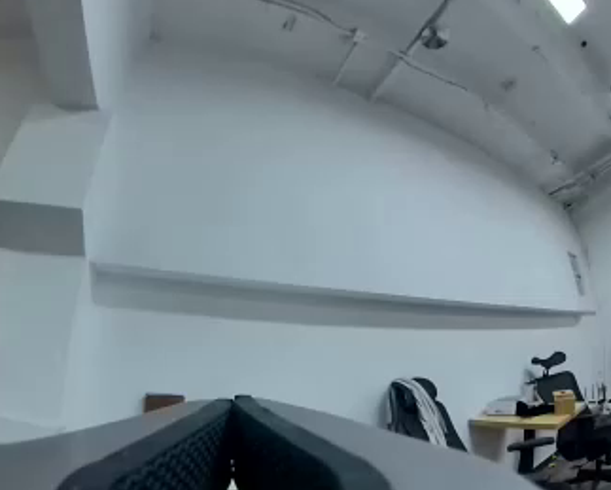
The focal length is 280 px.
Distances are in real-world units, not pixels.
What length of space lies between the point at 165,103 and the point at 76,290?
42.83 inches

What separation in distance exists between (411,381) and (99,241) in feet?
5.208

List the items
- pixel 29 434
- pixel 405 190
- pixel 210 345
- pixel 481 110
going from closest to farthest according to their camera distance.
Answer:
pixel 29 434 < pixel 210 345 < pixel 405 190 < pixel 481 110

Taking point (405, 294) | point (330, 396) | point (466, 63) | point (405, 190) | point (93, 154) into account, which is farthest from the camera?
point (466, 63)

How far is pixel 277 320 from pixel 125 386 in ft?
2.382

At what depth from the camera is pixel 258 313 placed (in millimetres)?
1279

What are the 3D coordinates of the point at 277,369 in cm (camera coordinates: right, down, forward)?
(-11.2, 56.2, 122.0)

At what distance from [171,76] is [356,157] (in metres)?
1.222

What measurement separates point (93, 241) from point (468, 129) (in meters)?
3.060

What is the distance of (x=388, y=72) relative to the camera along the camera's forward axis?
1.944m

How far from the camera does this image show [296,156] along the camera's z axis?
1.555 m

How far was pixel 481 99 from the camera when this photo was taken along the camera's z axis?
223.5cm

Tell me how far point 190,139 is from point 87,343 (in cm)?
106.8

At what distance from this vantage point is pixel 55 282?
0.770 m

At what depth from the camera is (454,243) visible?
1902mm

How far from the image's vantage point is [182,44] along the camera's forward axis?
5.203ft

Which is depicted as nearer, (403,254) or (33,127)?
(33,127)

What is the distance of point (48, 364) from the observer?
2.163ft

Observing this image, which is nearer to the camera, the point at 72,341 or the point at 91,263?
the point at 72,341

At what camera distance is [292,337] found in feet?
4.302

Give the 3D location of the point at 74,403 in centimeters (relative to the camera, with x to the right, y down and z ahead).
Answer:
(-81.6, 59.6, 73.6)

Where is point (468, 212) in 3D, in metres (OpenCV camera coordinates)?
(1.245, -0.245, 2.139)
